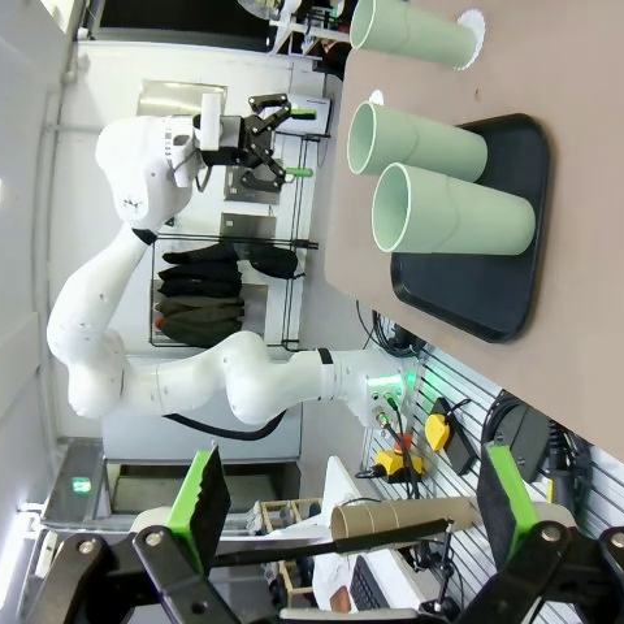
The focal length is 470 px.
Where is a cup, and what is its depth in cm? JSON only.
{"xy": [425, 211], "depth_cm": 41.3}
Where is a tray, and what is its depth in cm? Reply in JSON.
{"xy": [477, 293], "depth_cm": 57.4}
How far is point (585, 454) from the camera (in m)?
0.551
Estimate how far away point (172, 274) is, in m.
3.905
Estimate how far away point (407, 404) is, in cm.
100.6
